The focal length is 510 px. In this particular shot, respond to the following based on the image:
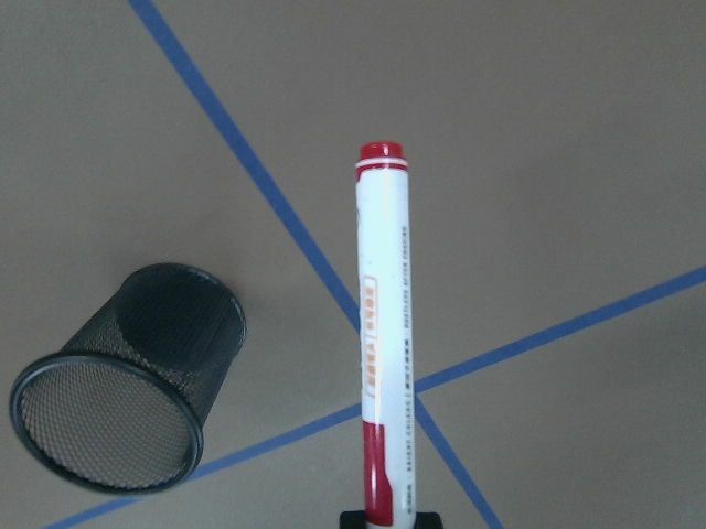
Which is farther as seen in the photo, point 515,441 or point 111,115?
point 515,441

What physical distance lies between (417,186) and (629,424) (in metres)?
0.224

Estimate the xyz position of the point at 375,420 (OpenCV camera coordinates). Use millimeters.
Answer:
(6, 41, 137)

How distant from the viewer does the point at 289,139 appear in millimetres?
277

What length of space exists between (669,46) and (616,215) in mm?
86

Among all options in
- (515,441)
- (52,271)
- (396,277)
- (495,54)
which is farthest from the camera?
(515,441)

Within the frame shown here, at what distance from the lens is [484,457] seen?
372mm

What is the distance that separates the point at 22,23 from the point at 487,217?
0.870ft

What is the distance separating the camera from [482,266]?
0.302 meters

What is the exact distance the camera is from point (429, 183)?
0.925ft

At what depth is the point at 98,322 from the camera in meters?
0.259

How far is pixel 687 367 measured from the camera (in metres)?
0.323

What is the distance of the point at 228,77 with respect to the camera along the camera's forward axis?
265 mm

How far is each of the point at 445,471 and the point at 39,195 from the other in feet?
1.086

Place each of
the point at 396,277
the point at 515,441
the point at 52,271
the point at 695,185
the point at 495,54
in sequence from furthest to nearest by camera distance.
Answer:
the point at 515,441 → the point at 52,271 → the point at 695,185 → the point at 495,54 → the point at 396,277

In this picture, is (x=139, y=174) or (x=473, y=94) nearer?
(x=473, y=94)

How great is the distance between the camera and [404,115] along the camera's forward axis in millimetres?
266

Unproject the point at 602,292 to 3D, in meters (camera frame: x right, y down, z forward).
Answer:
(0.148, 0.015, 0.304)

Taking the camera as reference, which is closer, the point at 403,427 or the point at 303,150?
the point at 403,427

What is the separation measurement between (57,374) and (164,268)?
8.3cm

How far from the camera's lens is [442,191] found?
283mm

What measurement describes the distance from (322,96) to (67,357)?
17.5cm

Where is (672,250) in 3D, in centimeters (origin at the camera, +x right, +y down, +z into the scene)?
(18.0, -0.9, 28.8)
